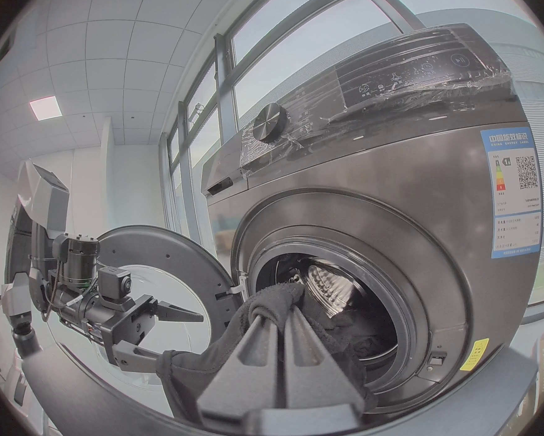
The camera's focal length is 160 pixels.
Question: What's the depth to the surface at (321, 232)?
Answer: about 8.0 in

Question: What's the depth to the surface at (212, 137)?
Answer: about 70.4 in

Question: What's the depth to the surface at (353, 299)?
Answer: about 18.1 in

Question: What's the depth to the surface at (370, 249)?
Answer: about 6.3 in

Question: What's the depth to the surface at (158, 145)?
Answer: about 134.6 in

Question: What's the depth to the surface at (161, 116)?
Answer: about 102.6 in

